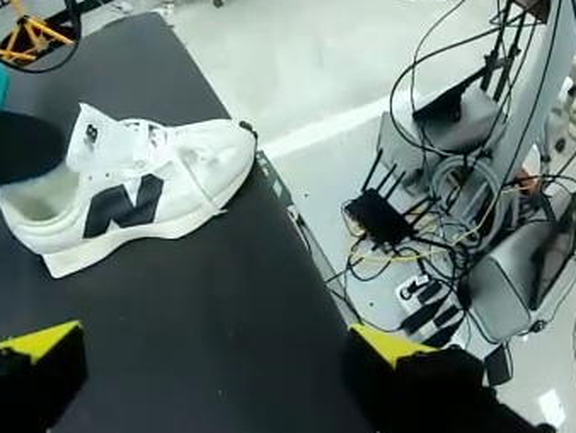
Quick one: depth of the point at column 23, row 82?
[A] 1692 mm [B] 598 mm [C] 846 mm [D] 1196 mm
B
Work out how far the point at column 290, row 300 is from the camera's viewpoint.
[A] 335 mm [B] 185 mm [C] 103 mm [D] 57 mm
A
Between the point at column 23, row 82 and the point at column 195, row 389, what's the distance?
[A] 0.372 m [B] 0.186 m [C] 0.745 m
C
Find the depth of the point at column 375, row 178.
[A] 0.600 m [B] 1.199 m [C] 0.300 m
B
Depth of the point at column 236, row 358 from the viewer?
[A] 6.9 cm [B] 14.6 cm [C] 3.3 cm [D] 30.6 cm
D
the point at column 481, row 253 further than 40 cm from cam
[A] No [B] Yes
B
